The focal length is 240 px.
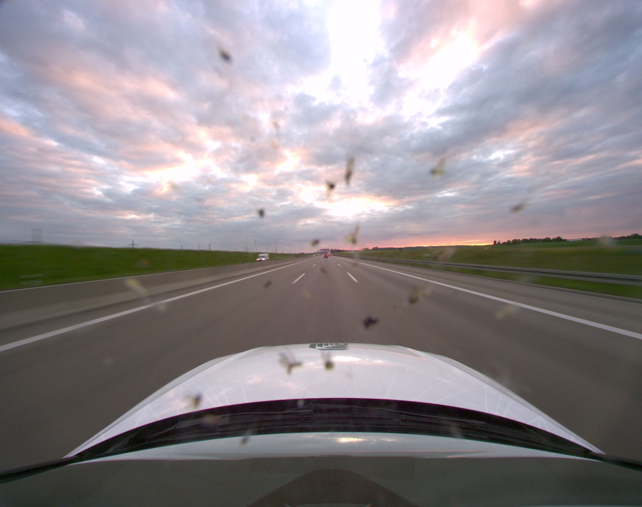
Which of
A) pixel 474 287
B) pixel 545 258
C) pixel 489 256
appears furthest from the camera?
pixel 489 256

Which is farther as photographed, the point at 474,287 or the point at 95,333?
the point at 474,287

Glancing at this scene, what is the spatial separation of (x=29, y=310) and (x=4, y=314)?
41 cm

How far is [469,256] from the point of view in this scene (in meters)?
20.3

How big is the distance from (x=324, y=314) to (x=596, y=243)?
14.0 metres

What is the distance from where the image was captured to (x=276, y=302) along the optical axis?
769cm

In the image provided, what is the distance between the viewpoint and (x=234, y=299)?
8377 millimetres

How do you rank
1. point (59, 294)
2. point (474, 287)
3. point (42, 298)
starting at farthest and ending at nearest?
point (474, 287) → point (59, 294) → point (42, 298)

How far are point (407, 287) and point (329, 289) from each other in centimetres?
350

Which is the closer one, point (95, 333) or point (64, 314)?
point (95, 333)

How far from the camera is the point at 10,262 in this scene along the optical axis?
23.0 meters

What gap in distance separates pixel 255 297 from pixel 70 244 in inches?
1518

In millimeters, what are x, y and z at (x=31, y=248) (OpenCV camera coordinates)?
(-32595, -390, 26659)

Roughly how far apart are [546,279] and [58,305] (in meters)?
16.8

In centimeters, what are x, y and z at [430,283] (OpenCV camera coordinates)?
(515, 152, 1179)

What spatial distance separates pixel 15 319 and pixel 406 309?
8.97m

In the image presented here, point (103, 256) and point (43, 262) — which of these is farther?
point (103, 256)

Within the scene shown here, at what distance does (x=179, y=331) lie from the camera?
4.85m

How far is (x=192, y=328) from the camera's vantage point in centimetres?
504

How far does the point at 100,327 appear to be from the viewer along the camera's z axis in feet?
16.8

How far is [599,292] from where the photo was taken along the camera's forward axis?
810 cm

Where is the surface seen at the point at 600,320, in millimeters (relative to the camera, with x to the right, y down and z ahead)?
(5847, 1434, 5113)

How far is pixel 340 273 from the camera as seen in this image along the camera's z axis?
1840 cm
